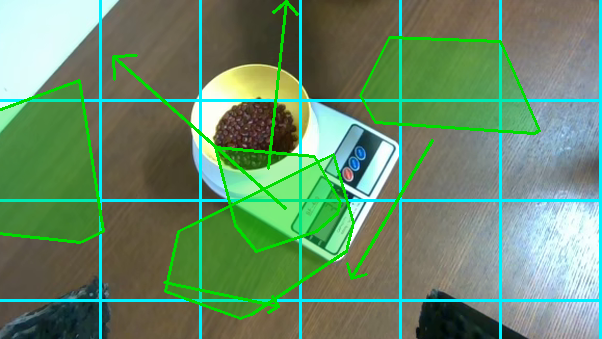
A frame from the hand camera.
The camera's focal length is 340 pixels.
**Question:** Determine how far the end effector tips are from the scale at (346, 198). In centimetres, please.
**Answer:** Looks like 28.0 cm.

